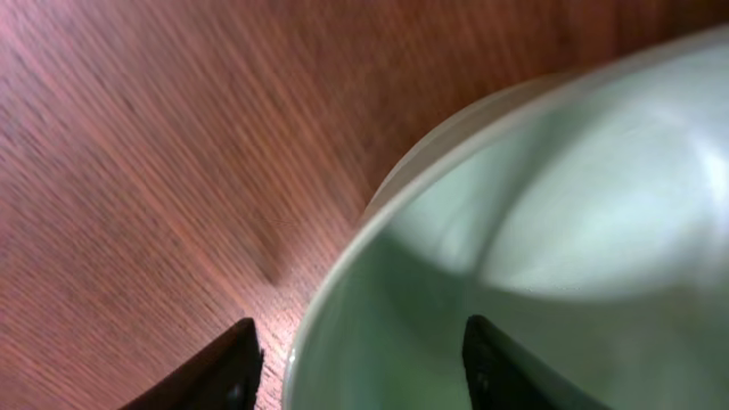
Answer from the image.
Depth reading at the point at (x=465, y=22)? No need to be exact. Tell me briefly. About 8 cm from the camera.
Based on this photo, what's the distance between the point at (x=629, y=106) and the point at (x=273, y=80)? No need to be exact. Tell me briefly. About 8 cm, straight-line.
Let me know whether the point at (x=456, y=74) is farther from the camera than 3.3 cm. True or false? true
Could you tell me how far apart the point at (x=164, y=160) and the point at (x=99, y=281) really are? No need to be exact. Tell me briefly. About 5 cm.
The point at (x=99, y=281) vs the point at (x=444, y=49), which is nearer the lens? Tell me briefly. The point at (x=444, y=49), by the look of it.
